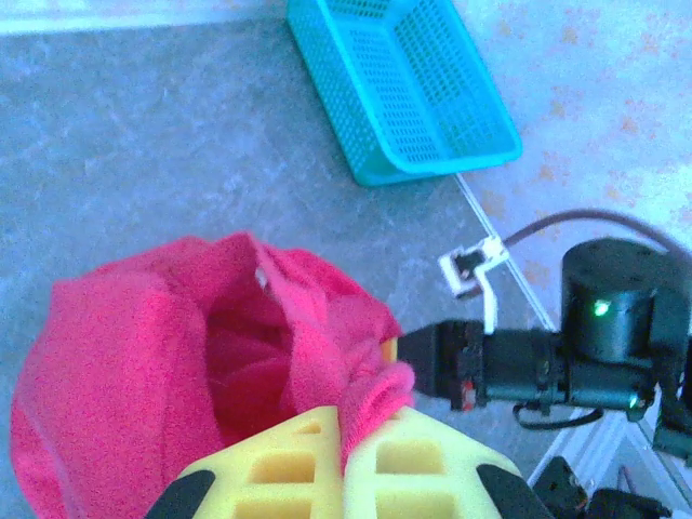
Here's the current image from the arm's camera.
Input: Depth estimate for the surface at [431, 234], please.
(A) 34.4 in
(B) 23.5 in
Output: B
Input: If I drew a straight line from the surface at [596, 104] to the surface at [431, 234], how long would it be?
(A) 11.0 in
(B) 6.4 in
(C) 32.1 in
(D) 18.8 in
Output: A
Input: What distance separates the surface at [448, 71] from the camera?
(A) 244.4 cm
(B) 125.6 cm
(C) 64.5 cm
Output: C
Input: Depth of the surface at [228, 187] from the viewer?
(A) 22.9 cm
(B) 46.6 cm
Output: B
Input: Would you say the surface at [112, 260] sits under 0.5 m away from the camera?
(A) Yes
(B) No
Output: A
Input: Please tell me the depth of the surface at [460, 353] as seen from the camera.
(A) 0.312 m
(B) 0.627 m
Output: A
